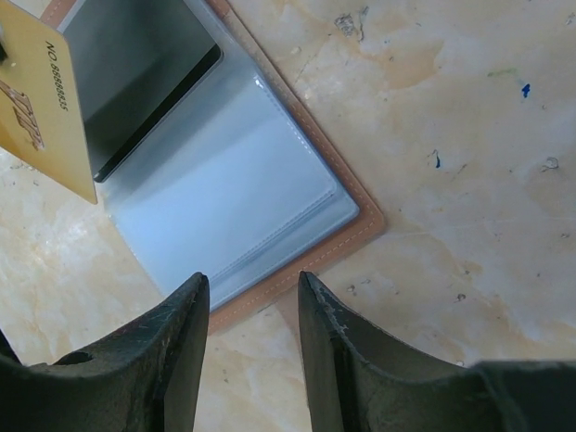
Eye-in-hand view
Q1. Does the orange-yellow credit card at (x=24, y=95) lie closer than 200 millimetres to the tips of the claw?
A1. Yes.

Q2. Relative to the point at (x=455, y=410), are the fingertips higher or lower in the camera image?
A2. Higher.

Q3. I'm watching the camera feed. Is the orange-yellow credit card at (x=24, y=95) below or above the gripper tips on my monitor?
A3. Above.

